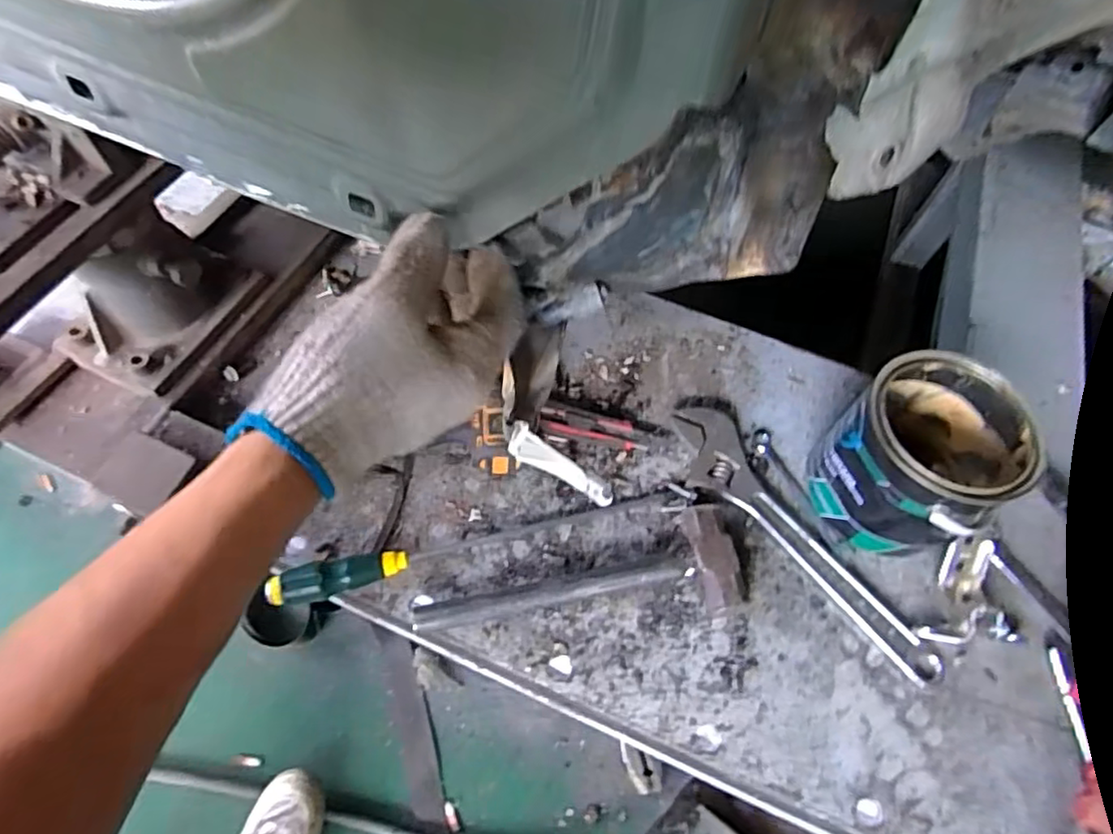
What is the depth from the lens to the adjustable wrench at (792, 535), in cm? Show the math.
Opposite edges: (680, 406), (920, 686)
Real span parallel to the image plane ≈ 38.1 cm
Span in pixels = √((920 - 680)² + (686 - 406)²) = 369 px
Focal length ≈ 630 px
Depth = focal length · real span / span in pixels = 630 · 38.1 / 369 = 65.0 cm
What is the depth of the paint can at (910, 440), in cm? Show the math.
Opposite edges: (823, 528), (1013, 388)
Real span parallel to the image plane ≈ 23.8 cm
Span in pixels = √((1013 - 823)² + (528 - 388)²) = 236 px
Depth = focal length · real span / span in pixels = 630 · 23.8 / 236 = 63.5 cm
